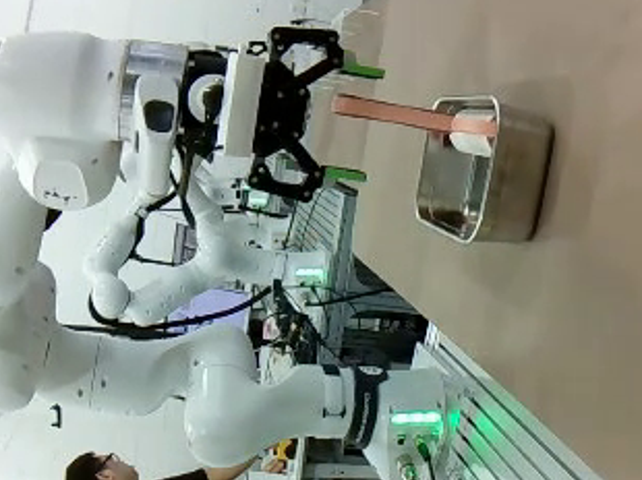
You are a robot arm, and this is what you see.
Estimate depth: the spot at pixel (148,1). Reply in plain English.
It's 415.3 cm away.
What's the z-distance of the spot at pixel (380,425) from the camera? Reply in plain English.
109.8 cm, roughly.
What's the depth of the spot at pixel (216,121) in this frame? Reply in plain English.
Roughly 56.3 cm.
Camera-to-spot at pixel (282,385) range? Reply in plain English.
106.9 cm or so.
How far does the spot at pixel (560,352) lie from the point of view of this shot? Reply in plain English.
55.2 cm.
Along the viewing direction, how far away is the spot at pixel (618,75)? Reply in plain English.
It's 52.1 cm away.
